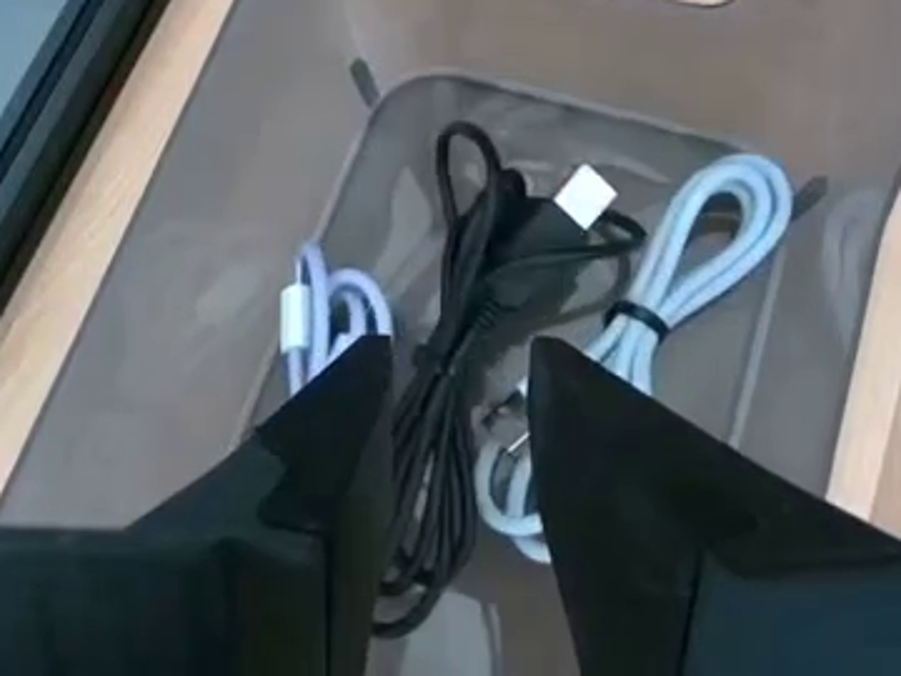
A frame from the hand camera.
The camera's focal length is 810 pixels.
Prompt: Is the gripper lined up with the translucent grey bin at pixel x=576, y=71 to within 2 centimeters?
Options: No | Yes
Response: No

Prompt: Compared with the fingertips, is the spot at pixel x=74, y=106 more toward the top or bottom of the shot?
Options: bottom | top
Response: top

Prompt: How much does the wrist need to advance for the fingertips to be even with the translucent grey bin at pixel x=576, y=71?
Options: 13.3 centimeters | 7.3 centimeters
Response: 13.3 centimeters

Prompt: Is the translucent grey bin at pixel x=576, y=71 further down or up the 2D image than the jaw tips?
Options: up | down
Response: up

